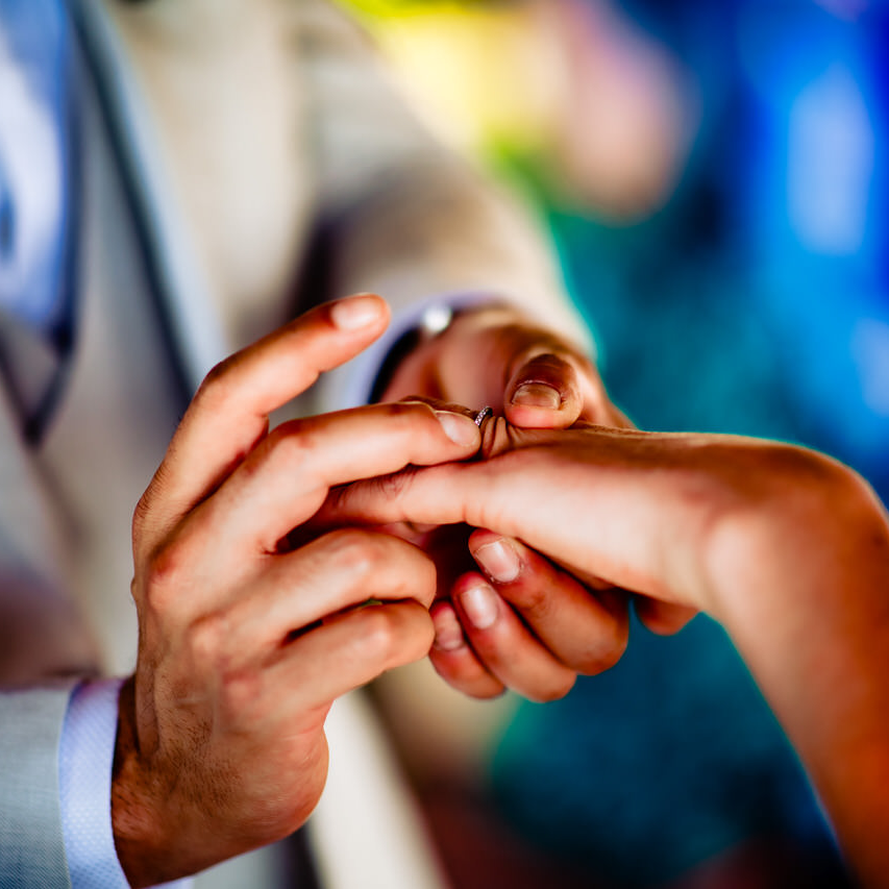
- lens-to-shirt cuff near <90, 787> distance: 25cm.
